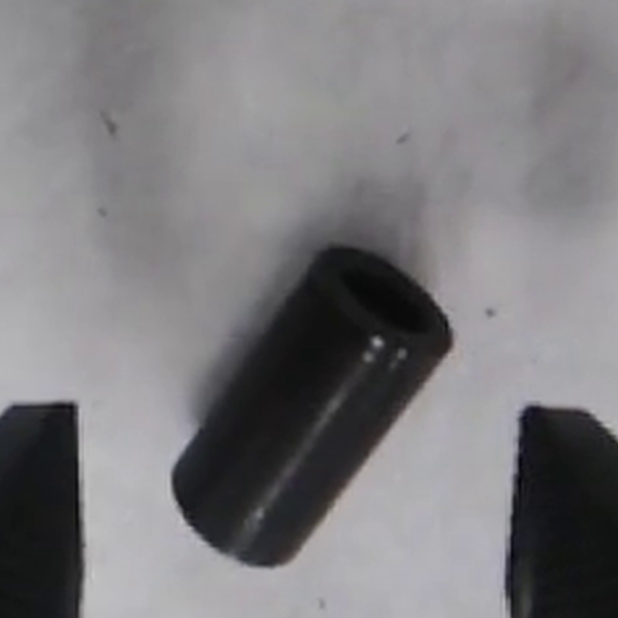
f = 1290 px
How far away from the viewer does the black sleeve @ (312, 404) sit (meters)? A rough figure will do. 0.14 m
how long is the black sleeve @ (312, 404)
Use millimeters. 38 mm
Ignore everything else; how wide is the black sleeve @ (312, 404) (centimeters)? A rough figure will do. 2 cm
